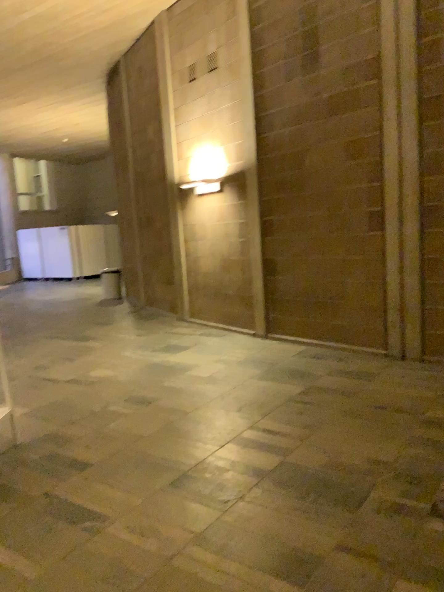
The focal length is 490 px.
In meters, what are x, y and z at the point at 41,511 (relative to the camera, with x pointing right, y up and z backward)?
(-0.98, -1.22, -2.69)

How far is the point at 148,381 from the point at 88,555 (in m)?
2.63

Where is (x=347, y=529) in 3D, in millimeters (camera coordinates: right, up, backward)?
(607, -1158, -2367)

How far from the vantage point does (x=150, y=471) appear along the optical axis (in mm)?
3064

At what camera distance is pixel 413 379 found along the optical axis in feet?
14.6

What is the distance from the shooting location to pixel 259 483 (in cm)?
285

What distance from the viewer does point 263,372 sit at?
4957 millimetres

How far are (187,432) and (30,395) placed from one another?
75.6 inches

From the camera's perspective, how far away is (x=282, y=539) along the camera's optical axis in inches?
91.7

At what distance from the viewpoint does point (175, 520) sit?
2.53 meters

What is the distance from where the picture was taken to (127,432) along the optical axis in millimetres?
3705

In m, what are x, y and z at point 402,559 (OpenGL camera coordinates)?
(0.79, -1.18, -2.15)

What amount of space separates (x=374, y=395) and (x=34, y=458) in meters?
2.70

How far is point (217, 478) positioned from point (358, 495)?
81cm

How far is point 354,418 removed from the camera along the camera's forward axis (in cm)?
369

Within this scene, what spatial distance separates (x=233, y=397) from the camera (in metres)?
4.32

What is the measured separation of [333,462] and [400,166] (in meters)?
3.12
